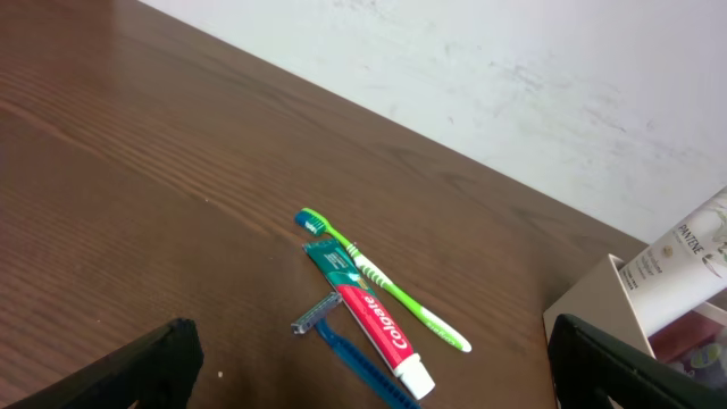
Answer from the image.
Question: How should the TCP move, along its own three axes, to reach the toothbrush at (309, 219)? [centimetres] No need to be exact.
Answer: left 5 / down 9 / forward 22

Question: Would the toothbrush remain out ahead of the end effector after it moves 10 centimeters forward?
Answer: yes

